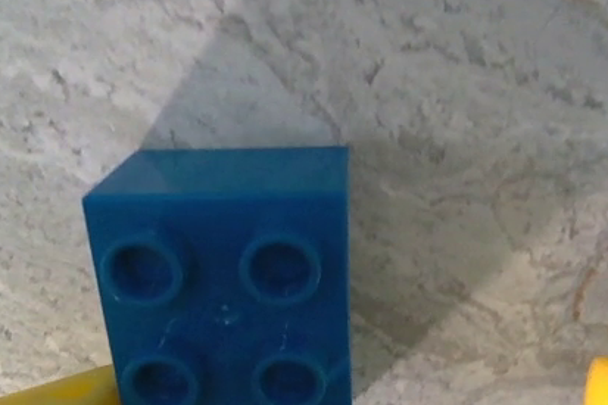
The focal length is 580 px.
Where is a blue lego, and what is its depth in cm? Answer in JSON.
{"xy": [218, 245], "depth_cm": 7.0}
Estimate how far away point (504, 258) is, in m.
0.092
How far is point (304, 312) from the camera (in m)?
0.073
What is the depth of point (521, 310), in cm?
9.6
